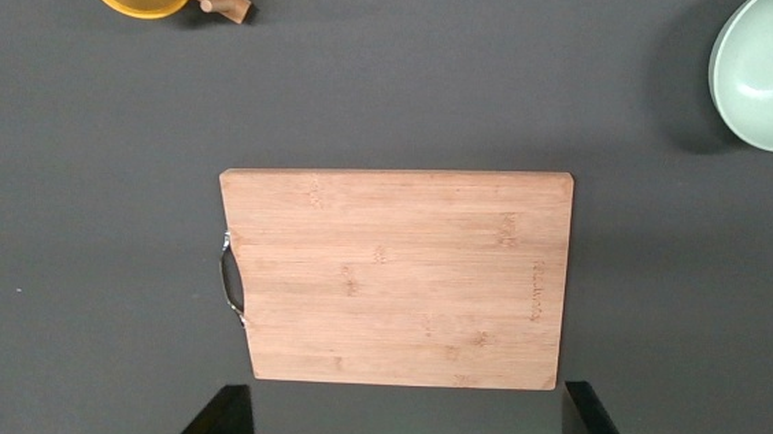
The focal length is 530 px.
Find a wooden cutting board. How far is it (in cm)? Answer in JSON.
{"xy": [385, 278], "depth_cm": 52.7}
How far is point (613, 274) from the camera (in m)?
0.524
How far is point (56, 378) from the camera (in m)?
0.617
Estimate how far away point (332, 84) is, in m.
0.475
